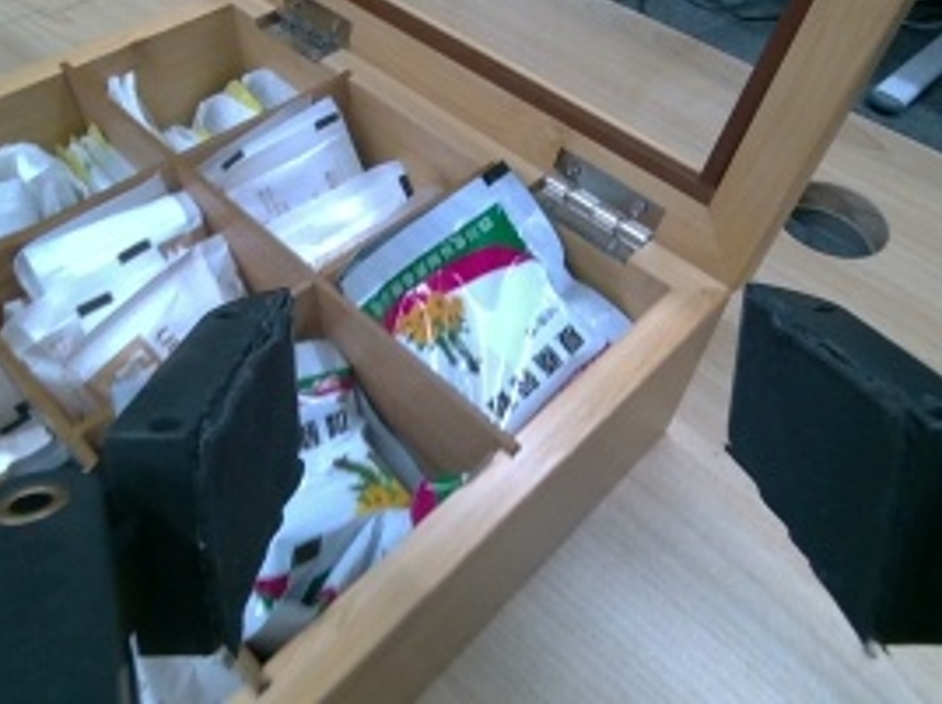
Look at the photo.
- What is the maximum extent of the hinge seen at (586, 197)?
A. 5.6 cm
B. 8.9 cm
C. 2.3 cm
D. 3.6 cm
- D
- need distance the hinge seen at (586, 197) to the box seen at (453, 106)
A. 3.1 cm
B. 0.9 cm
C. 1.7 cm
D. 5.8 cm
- D
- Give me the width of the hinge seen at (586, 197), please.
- 1.9 cm
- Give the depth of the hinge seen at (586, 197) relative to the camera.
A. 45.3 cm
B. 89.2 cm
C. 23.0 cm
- C
